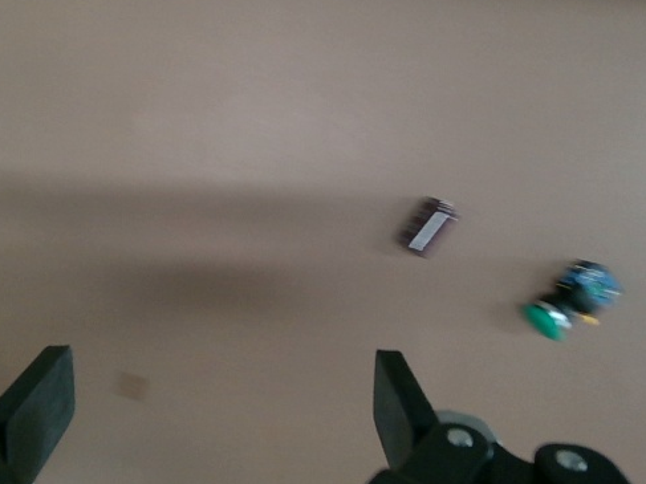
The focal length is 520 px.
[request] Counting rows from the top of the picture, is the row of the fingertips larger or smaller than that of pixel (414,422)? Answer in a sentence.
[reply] The row number is smaller for the fingertips.
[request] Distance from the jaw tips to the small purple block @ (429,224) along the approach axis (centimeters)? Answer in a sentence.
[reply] Counting only the direction the gripper points, the small purple block @ (429,224) is ahead of the jaw tips by 30.1 centimeters.
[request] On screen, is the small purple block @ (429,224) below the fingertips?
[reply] No.
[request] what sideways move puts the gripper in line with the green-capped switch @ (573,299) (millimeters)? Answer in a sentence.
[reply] The side offset from the fingertips to the green-capped switch @ (573,299) works out to 301 millimeters to the right.
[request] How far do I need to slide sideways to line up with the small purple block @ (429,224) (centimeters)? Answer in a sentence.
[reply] Laterally, the small purple block @ (429,224) lies away from the gripper tips by 16.6 centimeters to the right.
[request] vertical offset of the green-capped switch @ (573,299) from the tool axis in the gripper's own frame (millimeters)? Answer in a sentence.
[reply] The gripper's vertical error to the green-capped switch @ (573,299), expressed in its own frame, is 91 millimeters down.
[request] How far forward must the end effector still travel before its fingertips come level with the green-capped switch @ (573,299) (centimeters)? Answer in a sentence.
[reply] The green-capped switch @ (573,299) lies ahead of the gripper tips, along the gripper axis, by 29.4 centimeters.
